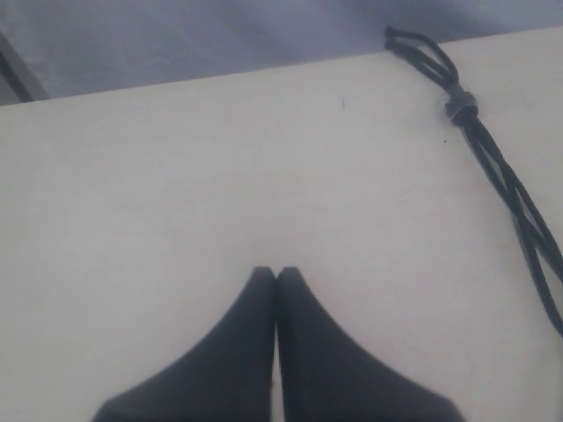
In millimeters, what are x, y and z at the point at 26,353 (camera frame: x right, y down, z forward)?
(-192, 123, 331)

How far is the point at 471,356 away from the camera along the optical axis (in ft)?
1.027

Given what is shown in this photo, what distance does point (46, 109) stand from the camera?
0.496m

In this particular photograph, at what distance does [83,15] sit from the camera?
2.294ft

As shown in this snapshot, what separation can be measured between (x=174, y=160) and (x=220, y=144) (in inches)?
1.93

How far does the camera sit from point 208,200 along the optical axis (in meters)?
0.408

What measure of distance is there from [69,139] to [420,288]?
38.0 cm

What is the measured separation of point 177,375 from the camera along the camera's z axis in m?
0.065

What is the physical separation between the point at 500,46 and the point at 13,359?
58.0 centimetres

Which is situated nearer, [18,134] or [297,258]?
[297,258]

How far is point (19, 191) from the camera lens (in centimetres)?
42.6

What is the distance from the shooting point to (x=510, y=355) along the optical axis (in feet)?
1.023

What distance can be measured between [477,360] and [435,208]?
130 millimetres

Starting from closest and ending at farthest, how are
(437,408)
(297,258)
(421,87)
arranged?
(437,408) < (297,258) < (421,87)

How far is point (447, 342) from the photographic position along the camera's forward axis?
1.049 feet

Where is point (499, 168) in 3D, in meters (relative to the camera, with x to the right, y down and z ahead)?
(0.202, -0.022, 0.402)

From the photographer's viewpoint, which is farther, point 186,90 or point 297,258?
point 186,90

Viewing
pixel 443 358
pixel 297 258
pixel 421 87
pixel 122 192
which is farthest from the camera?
pixel 421 87

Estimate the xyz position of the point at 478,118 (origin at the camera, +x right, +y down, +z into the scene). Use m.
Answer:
(0.204, -0.076, 0.449)

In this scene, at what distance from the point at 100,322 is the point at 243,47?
557 millimetres

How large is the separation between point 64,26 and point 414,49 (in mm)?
555

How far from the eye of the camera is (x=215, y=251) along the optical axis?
37.5 centimetres
